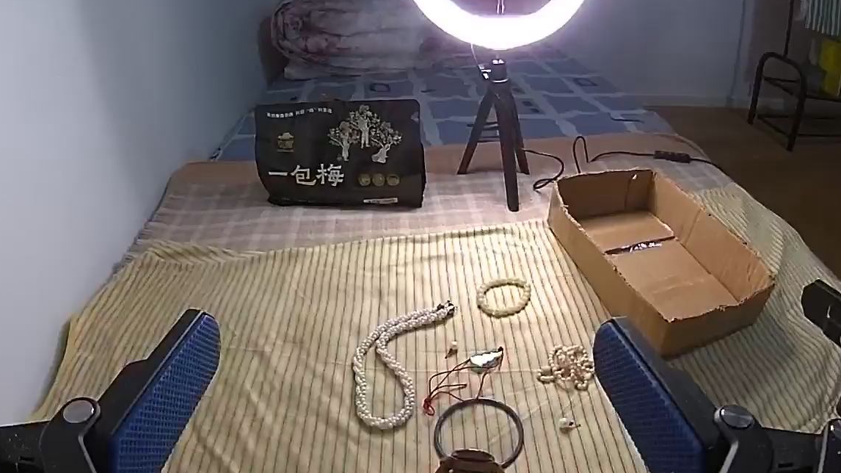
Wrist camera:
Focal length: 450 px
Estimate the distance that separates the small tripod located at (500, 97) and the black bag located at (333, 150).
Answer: 24.1 centimeters.
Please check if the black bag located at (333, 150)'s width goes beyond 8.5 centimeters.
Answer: Yes.
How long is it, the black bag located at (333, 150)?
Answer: 24.0 centimeters.
